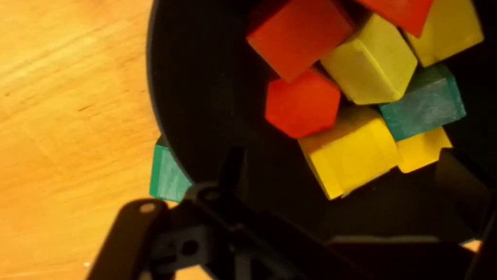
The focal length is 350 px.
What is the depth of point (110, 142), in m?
0.232
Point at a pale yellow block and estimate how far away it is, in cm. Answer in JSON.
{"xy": [452, 34], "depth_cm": 15.6}
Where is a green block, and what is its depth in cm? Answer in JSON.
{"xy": [431, 106], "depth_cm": 16.3}
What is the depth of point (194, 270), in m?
0.295
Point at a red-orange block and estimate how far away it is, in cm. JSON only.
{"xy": [302, 104], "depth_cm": 16.9}
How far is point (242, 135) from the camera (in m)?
0.176
